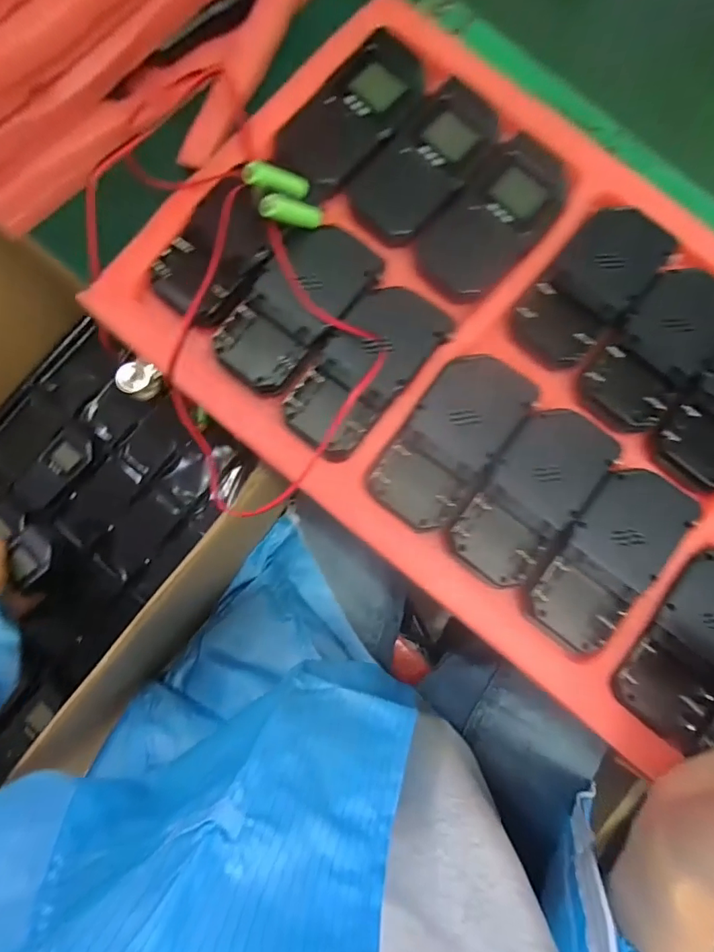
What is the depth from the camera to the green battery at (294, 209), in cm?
28.6
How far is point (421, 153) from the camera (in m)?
0.31
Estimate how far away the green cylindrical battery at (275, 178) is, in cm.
28.2
